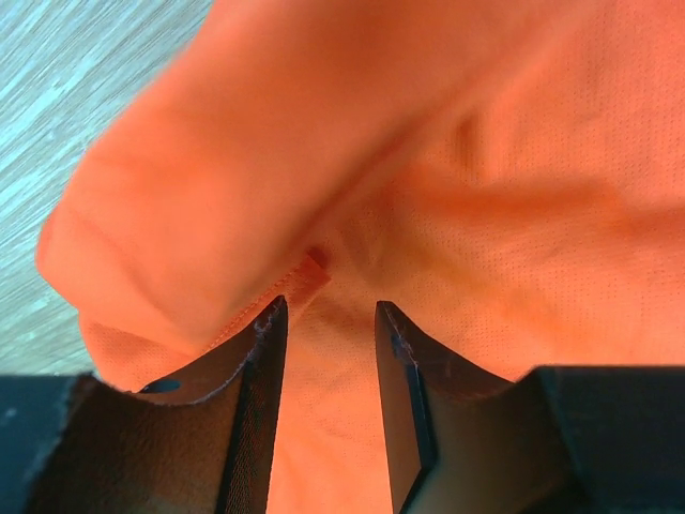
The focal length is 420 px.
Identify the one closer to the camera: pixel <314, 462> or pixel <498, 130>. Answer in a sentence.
In the depth comparison of pixel <314, 462> and pixel <498, 130>, the closer one is pixel <498, 130>.
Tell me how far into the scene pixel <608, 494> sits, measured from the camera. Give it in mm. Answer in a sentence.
The range from the camera to pixel <608, 494> is 30 millimeters.
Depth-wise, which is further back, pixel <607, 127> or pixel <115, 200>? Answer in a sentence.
Comparing pixel <115, 200> and pixel <607, 127>, the more distant object is pixel <115, 200>.
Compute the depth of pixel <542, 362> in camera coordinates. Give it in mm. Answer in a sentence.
The scene depth at pixel <542, 362> is 144 millimeters.
